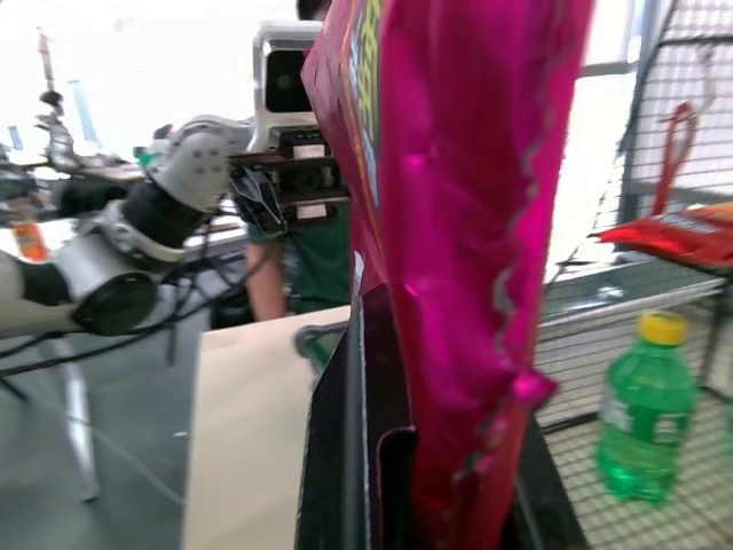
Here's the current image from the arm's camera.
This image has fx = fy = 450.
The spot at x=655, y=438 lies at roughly 32 centimeters from the camera.
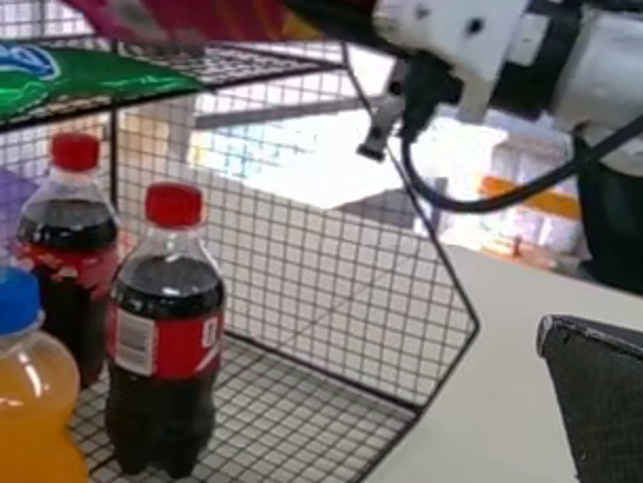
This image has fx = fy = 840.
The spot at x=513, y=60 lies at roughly 34 centimeters from the camera.
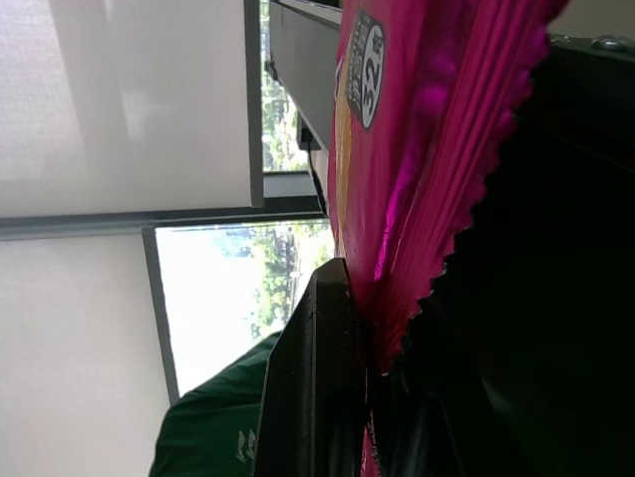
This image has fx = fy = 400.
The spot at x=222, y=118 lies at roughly 82 centimeters from the camera.
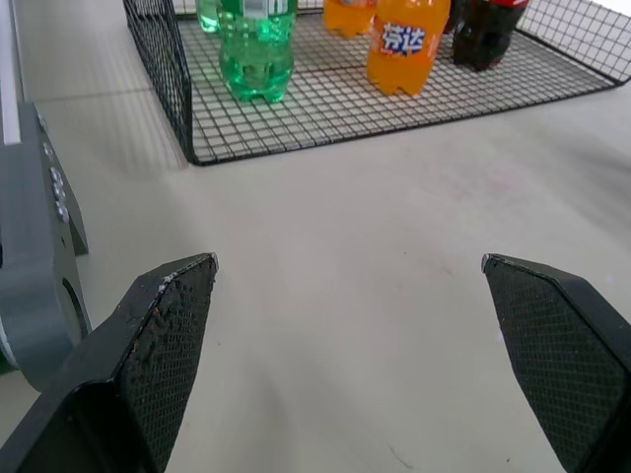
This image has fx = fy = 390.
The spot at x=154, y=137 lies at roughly 27 centimeters from the camera.
